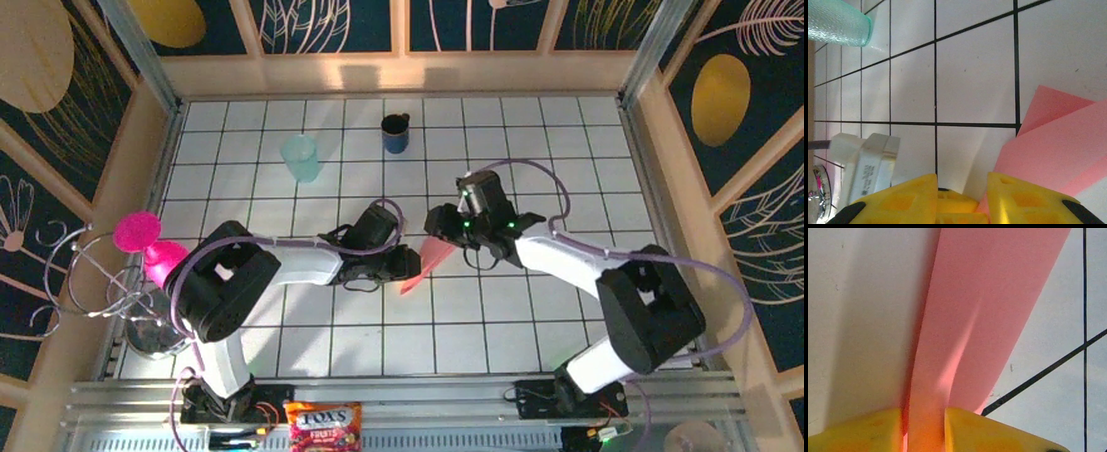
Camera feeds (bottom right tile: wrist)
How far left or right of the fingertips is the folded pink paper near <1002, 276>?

3 centimetres to the right

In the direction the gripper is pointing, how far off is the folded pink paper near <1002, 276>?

4 centimetres

